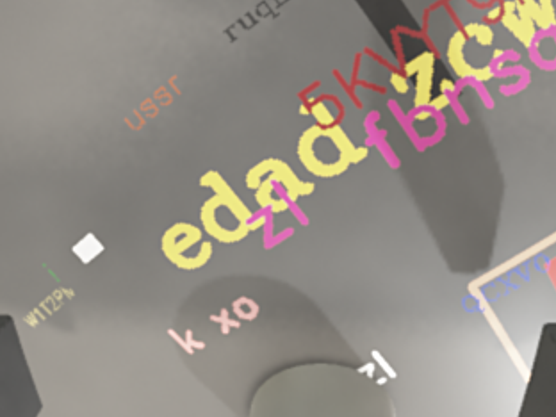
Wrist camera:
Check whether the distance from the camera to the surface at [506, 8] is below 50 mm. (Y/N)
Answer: N
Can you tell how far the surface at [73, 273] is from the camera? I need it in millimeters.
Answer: 121 mm
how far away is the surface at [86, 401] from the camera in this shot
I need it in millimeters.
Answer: 139 mm
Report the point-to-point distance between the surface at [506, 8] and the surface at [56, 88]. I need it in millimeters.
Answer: 90 mm
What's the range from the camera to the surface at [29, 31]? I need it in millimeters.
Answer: 98 mm
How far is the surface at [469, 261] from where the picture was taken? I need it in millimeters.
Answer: 108 mm
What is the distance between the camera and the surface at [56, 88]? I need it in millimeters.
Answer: 103 mm
